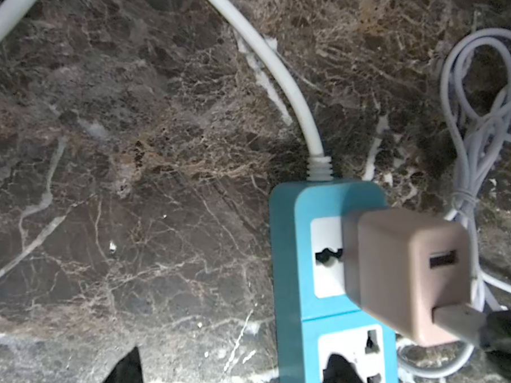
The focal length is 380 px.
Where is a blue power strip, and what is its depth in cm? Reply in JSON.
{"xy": [316, 320], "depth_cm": 17.2}
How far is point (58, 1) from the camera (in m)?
0.179
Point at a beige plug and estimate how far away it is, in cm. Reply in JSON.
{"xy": [406, 249], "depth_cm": 13.4}
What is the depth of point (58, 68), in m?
0.177
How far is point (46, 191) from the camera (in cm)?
17.4
